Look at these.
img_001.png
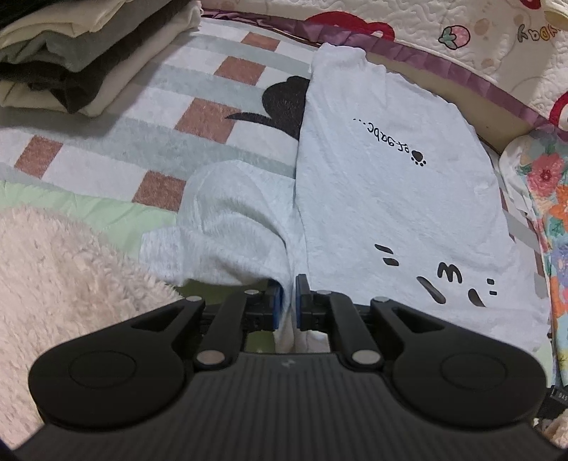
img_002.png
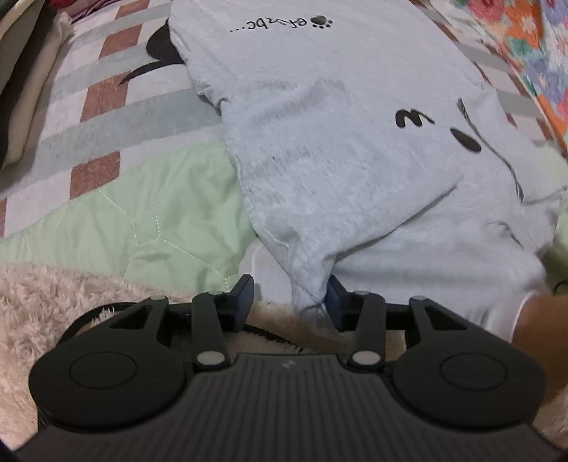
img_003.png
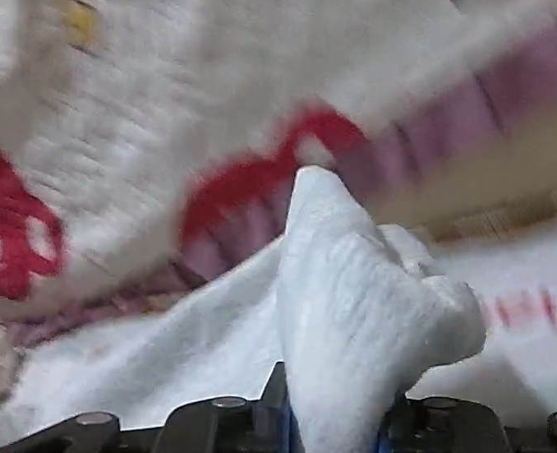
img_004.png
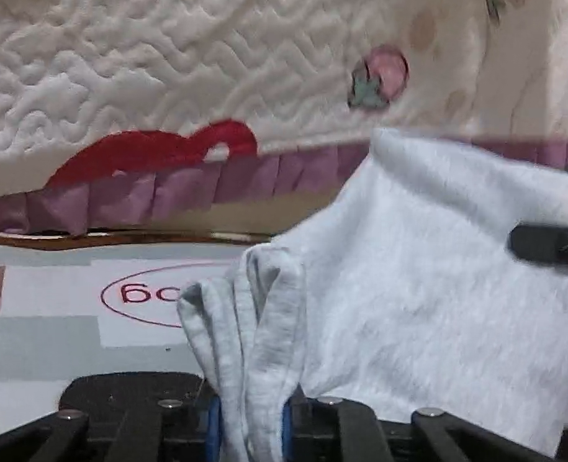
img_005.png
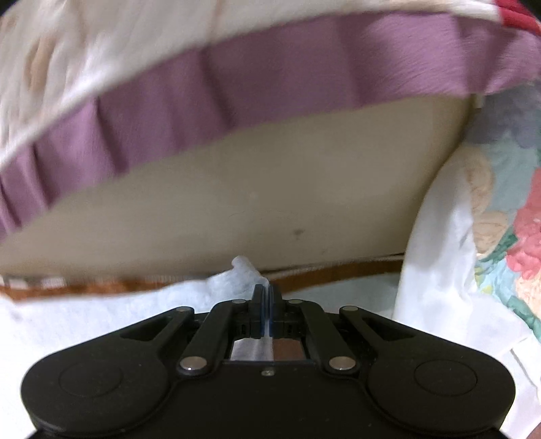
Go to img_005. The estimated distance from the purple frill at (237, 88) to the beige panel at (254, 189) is 5.6 cm.
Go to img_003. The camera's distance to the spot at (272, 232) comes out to 48.6 cm.
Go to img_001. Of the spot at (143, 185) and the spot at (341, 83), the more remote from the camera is the spot at (341, 83).
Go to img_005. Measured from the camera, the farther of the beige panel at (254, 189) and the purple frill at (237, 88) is the beige panel.
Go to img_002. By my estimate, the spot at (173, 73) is 27.2 cm from the camera.
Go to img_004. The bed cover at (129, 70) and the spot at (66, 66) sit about 5.5 cm from each other.
